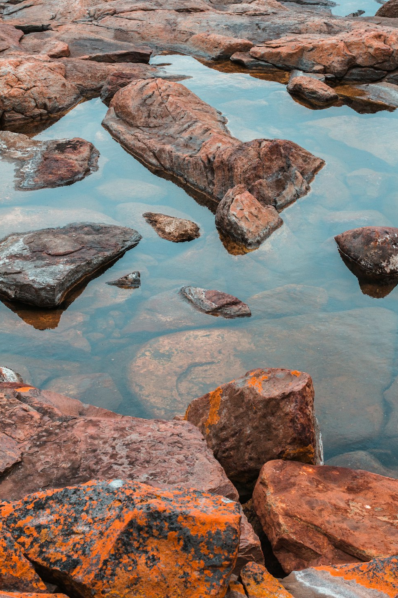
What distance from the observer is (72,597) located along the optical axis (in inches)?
79.4

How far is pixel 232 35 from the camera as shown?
516 inches

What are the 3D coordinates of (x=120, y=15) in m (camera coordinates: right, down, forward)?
(-1.98, -7.17, 13.93)

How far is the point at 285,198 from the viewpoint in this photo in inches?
294

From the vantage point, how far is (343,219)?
7.11 m

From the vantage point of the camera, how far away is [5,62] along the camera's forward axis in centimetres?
1005

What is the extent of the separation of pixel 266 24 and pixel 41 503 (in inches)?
536

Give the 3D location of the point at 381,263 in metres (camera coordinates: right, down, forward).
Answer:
(2.03, -0.40, 6.10)

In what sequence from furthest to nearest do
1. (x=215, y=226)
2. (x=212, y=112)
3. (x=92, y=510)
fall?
(x=212, y=112)
(x=215, y=226)
(x=92, y=510)

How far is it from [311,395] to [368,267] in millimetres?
2780

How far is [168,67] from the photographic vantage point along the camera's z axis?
1200 cm

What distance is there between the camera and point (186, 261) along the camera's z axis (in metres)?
6.51

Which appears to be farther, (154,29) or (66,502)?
(154,29)

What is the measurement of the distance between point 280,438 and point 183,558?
179cm

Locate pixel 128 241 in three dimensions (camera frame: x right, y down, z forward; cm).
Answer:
(-86, -70, 672)

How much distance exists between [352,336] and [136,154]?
5121 mm

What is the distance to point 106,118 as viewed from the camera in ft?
32.2

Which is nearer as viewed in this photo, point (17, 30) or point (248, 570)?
point (248, 570)

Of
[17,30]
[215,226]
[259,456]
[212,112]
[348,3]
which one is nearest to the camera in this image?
[259,456]

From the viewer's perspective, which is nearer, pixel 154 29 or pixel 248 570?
pixel 248 570

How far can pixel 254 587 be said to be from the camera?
7.46ft

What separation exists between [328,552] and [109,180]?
21.0 feet

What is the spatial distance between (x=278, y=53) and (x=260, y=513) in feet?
35.2
